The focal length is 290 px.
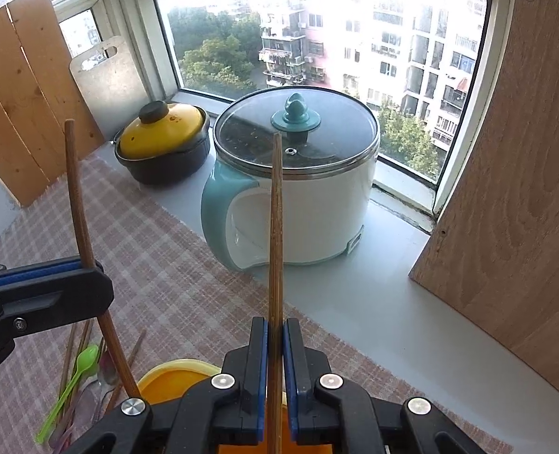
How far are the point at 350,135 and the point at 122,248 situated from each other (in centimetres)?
34.2

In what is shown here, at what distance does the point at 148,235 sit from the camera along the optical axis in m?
0.389

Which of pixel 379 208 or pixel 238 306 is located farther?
pixel 379 208

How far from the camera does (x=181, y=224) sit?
1.303 feet

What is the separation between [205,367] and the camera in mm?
148

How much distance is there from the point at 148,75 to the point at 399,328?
2.384ft

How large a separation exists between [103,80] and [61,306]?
0.650 metres

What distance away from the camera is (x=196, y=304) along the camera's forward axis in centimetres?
31.9

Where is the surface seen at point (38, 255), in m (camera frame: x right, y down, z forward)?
(-0.439, 0.042, 0.386)

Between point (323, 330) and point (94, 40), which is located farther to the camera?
point (94, 40)

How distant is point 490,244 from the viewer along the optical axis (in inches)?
8.82

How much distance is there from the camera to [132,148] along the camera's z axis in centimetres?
39.4

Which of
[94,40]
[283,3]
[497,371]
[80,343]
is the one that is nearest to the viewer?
[497,371]

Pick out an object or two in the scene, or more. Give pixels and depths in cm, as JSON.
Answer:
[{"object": "yellow cup", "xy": [174, 374], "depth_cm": 14.7}, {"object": "green spoon", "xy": [76, 378], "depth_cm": 25.2}]

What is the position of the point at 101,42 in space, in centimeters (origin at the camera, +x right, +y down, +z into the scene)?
(-38.9, -42.5, 45.3)

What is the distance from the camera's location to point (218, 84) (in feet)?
1.863

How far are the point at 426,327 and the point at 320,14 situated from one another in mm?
425

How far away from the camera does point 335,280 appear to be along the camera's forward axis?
1.084ft
